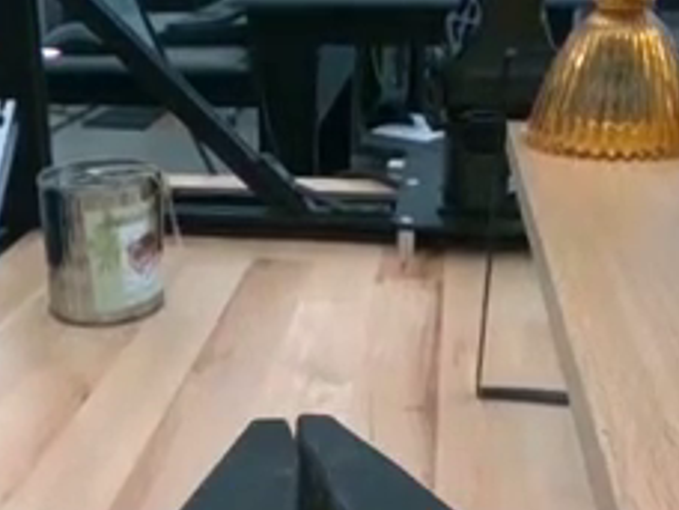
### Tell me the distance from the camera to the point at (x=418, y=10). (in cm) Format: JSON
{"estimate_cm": 117.9}

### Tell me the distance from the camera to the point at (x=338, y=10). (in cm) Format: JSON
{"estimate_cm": 119.4}

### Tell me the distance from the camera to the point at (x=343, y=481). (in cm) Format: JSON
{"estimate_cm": 8.6}

